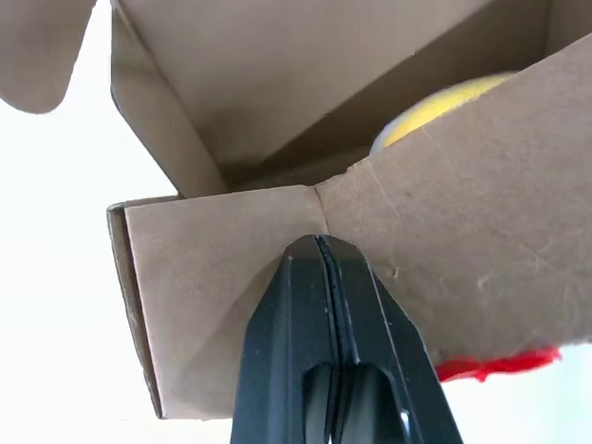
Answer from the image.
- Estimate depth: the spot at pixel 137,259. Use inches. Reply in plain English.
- The distance from the camera to the spot at pixel 137,259 is 3.9 inches.
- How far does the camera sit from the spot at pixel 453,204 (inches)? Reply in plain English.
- Judging by eye, the spot at pixel 453,204 is 3.7 inches from the camera.
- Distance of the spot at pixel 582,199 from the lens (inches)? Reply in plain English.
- The camera depth at the spot at pixel 582,199 is 3.4 inches.
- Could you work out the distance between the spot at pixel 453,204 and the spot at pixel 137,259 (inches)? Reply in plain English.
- From the spot at pixel 453,204 to the spot at pixel 137,259 it is 3.2 inches.
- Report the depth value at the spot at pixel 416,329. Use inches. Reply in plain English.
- The spot at pixel 416,329 has a depth from the camera of 2.6 inches.
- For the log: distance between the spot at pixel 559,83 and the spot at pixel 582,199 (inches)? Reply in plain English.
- Taking depth into account, the spot at pixel 559,83 and the spot at pixel 582,199 are 1.2 inches apart.
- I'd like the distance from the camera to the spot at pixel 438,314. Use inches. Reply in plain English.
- From where the picture was taken, the spot at pixel 438,314 is about 3.4 inches away.
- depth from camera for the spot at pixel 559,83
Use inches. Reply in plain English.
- In this image, the depth of the spot at pixel 559,83 is roughly 3.6 inches.
